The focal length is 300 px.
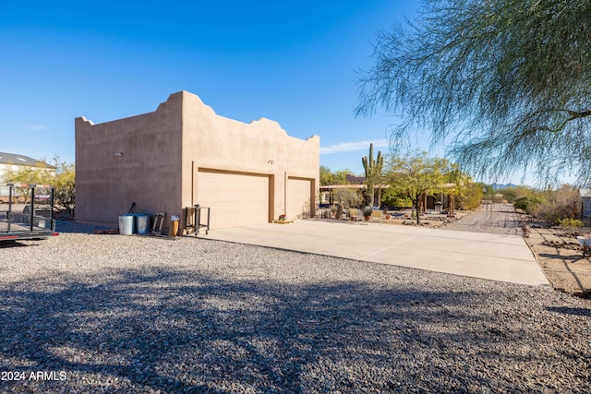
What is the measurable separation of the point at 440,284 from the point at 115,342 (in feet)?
17.8

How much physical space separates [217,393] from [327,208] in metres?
26.6

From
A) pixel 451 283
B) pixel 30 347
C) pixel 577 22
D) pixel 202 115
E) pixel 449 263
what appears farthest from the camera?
pixel 202 115

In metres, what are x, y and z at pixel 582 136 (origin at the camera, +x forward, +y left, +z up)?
(3.17, -3.04, 0.65)

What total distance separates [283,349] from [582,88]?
4047mm

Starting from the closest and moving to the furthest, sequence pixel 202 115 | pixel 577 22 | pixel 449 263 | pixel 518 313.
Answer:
pixel 577 22 → pixel 518 313 → pixel 449 263 → pixel 202 115

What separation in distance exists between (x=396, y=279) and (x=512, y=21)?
4741mm

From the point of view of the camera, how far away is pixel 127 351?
3.11 meters

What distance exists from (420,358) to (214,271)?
4627mm

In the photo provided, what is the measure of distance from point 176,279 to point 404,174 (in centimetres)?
1569

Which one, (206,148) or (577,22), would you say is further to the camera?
(206,148)

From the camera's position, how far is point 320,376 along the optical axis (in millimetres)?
2729

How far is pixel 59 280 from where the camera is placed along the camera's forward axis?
5.64 meters

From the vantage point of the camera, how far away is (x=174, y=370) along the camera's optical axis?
2.78 m

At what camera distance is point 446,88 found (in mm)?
3461

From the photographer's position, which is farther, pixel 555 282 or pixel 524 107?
pixel 555 282

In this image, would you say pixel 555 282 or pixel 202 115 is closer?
pixel 555 282

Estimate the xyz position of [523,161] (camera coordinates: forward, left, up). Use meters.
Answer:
(3.44, -2.62, 0.40)

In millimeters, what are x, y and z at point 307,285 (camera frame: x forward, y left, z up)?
(5633, -235, -1670)

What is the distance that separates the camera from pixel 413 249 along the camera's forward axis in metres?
9.47

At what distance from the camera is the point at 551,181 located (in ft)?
11.0

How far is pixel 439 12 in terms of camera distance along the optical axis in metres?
3.47

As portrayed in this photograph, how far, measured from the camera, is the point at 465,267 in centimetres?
724
